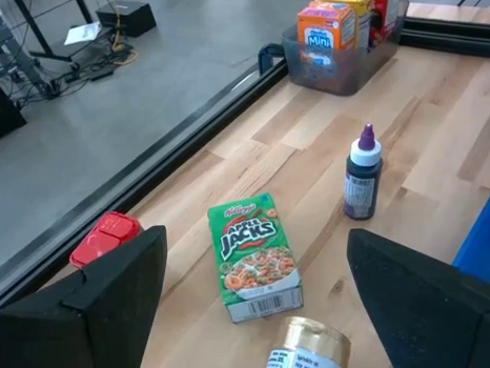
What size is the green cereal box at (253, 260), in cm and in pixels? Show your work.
Actual size ≈ 12.4 cm
Opposite edges: (239, 200), (267, 315)
Size in the image = sqrt((267 - 239)^2 + (315 - 200)^2) = 118 px
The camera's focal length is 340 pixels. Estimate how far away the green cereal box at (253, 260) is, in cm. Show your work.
Distance = focal length * actual size / size in the image = 340 * 12.4 / 118 = 35.7 cm
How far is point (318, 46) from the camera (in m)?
0.514
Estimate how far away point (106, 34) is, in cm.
310.7
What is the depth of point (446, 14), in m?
0.637
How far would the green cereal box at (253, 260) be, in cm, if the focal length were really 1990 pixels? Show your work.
Distance = focal length * actual size / size in the image = 1990 * 12.4 / 118 = 209.1 cm
